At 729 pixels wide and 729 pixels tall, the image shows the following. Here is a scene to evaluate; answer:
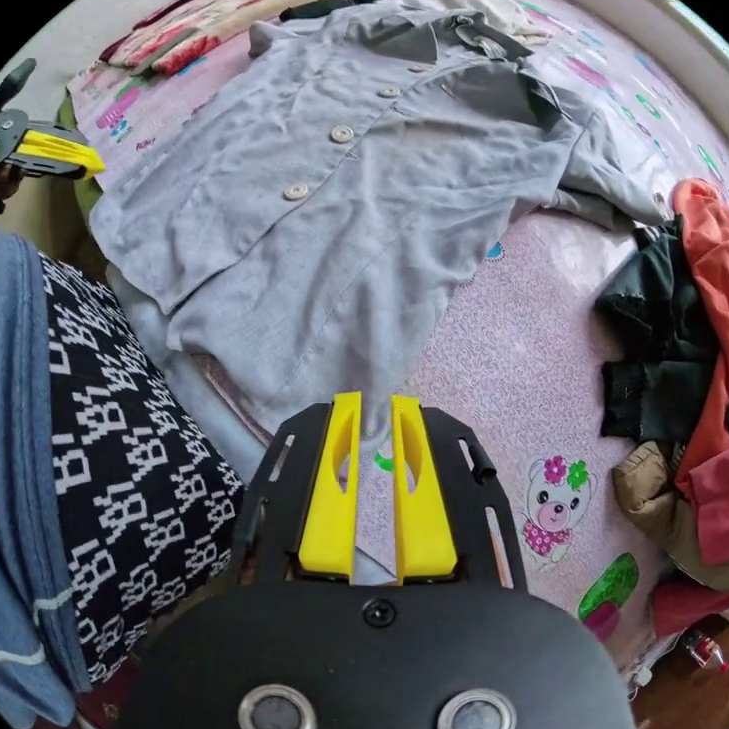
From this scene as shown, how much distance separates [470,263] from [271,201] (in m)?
0.217

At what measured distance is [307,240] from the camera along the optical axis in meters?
0.260

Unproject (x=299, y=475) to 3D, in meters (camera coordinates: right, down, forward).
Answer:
(-0.019, 0.032, 0.076)

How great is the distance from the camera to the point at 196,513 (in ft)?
0.545

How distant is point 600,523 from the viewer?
0.777 feet

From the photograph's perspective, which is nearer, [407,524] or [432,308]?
[407,524]

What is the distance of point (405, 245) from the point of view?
0.830 feet

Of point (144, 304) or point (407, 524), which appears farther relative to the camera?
point (144, 304)

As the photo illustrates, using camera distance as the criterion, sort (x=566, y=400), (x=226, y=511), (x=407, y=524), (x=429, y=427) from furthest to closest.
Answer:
(x=566, y=400)
(x=226, y=511)
(x=429, y=427)
(x=407, y=524)

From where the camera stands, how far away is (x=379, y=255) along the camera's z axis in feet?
0.828

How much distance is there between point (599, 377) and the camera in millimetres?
251

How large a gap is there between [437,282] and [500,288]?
7.0 cm

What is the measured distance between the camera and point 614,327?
250 mm

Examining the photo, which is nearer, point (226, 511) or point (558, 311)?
point (226, 511)

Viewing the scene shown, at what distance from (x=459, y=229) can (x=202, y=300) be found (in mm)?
269

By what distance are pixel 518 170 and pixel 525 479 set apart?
34.0cm

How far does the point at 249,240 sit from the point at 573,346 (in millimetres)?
361

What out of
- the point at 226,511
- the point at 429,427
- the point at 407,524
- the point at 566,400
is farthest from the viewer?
the point at 566,400

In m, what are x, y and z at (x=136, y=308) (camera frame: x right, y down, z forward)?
(-0.277, -0.074, 0.273)

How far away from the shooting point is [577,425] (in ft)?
0.810

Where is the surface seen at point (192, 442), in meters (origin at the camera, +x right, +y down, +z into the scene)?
(-0.143, 0.061, 0.201)

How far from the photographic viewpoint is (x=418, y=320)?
0.844 feet

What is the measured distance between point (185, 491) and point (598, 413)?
40.7cm
